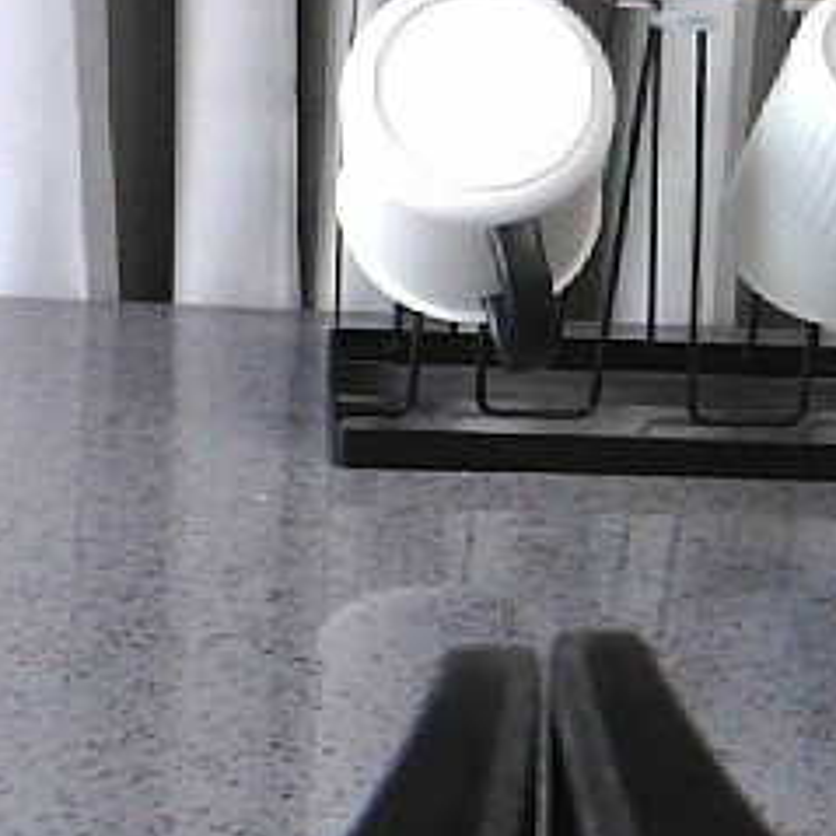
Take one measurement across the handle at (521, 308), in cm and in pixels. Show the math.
Actual size ≈ 4.8 cm
Edge pixels: (502, 223), (535, 370)
Size in pixels = √((535 − 502)² + (370 − 223)²) = 151 px
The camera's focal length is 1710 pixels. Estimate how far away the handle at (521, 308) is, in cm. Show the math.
Distance from the camera = focal length × actual size ÷ size in pixels = 1710 × 4.8 ÷ 151 = 54.4 cm
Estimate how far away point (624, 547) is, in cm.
53.2
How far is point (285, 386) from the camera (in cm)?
65.9
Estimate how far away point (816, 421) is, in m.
0.667
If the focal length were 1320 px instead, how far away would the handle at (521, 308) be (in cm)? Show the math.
Distance from the camera = focal length × actual size ÷ size in pixels = 1320 × 4.8 ÷ 151 = 42.0 cm
